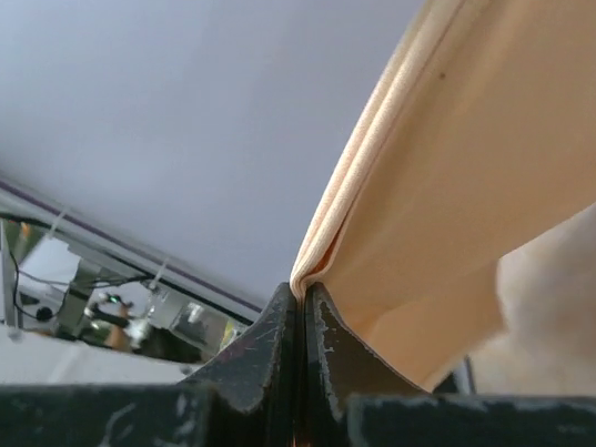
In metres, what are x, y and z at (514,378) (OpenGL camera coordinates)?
(0.148, -0.106, -0.319)

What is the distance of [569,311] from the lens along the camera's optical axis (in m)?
0.304

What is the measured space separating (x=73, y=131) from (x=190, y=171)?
133 mm

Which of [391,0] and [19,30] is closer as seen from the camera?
[391,0]

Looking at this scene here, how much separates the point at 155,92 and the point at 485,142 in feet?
1.302

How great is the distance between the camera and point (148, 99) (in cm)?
50.5

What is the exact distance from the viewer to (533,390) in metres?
0.300

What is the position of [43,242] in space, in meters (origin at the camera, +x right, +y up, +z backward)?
(-0.320, -0.024, -0.615)

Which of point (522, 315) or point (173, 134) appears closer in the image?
point (522, 315)

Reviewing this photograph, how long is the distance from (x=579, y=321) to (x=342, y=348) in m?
0.266

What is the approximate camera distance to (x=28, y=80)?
19.98 inches

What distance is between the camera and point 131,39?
46.7cm

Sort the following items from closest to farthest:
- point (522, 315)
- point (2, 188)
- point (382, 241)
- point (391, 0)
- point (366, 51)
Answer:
1. point (382, 241)
2. point (522, 315)
3. point (391, 0)
4. point (366, 51)
5. point (2, 188)

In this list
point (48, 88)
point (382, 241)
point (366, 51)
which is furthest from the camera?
point (48, 88)

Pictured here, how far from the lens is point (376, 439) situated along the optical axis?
3.2 cm

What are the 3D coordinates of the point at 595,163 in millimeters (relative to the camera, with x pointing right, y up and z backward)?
(140, 28, -218)

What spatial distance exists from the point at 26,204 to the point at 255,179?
0.930 feet

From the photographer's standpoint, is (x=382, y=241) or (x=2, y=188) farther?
(x=2, y=188)

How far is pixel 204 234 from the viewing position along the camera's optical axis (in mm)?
612

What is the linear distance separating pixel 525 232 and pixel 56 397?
207 mm

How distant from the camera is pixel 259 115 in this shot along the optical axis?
50.1 centimetres

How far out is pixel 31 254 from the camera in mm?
619

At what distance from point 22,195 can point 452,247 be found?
1.883 ft
